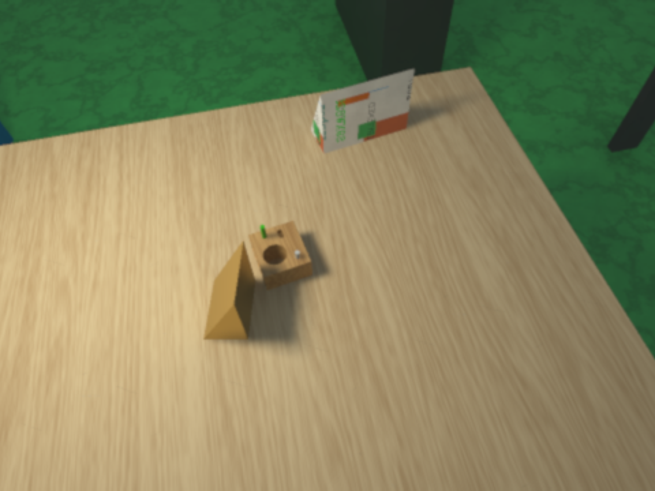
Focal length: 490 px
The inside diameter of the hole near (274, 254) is 3.4 cm.
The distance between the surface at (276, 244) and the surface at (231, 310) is 14.3 cm.
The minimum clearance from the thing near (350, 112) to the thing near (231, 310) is 26.6 cm.
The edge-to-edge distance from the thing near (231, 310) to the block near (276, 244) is 1.0 cm.
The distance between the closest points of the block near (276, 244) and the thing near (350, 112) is 17.4 cm.
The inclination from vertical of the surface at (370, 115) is 0 deg.
